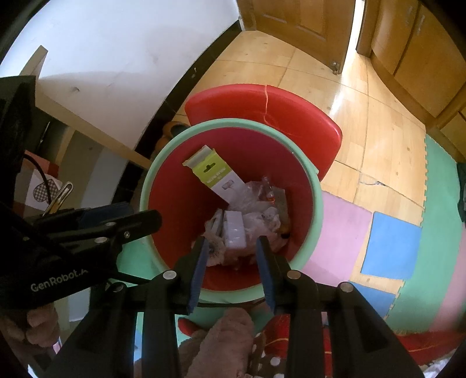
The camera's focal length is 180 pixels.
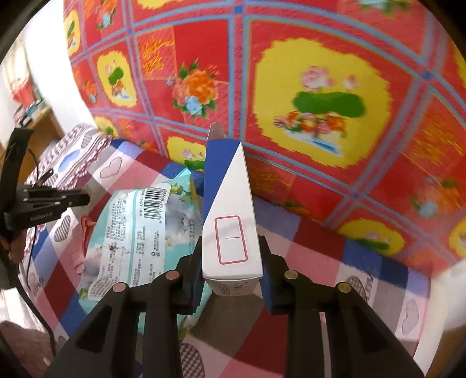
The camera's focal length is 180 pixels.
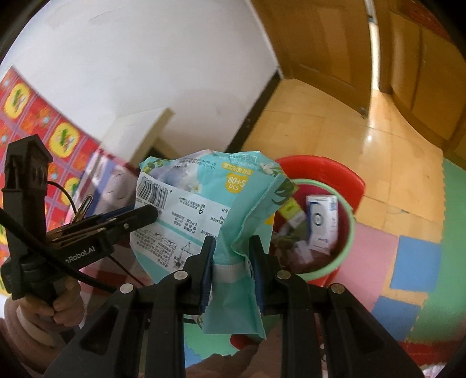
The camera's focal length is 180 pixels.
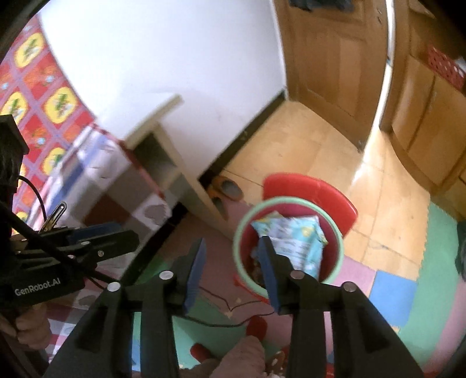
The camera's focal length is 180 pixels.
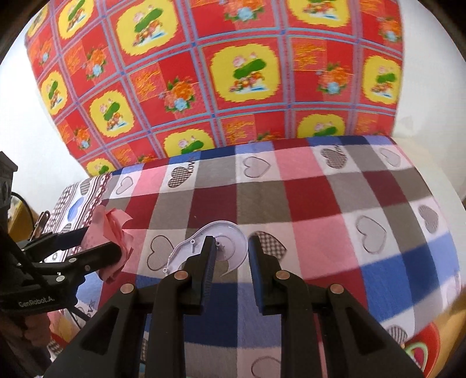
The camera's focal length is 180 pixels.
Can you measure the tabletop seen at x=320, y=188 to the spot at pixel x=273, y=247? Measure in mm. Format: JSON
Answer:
{"estimate_mm": 119}
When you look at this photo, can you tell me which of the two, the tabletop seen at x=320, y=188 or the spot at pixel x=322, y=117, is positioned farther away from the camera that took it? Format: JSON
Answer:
{"estimate": "spot at pixel x=322, y=117"}
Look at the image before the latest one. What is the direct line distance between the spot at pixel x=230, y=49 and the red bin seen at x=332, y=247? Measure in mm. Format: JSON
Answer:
{"estimate_mm": 1059}
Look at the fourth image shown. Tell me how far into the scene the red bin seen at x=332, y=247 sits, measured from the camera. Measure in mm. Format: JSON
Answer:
{"estimate_mm": 372}
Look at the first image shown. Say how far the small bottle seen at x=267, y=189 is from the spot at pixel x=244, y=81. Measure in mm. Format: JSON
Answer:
{"estimate_mm": 802}
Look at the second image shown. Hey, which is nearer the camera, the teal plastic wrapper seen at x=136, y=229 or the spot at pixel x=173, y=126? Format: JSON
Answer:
{"estimate": "teal plastic wrapper seen at x=136, y=229"}
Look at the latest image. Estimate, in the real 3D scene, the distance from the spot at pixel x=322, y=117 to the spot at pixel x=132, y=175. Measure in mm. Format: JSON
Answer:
{"estimate_mm": 447}
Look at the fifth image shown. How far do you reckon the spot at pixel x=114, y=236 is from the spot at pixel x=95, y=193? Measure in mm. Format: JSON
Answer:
{"estimate_mm": 362}
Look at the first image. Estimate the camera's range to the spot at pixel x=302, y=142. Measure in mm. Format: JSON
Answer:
{"estimate_mm": 267}
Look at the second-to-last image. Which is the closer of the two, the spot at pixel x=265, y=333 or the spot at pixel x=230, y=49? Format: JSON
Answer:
{"estimate": "spot at pixel x=265, y=333"}
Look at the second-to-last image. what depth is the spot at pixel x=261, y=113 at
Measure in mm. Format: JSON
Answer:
{"estimate_mm": 1278}
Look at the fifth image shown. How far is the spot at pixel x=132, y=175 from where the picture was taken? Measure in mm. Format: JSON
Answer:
{"estimate_mm": 380}
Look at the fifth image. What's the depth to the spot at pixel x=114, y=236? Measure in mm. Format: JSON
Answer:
{"estimate_mm": 131}
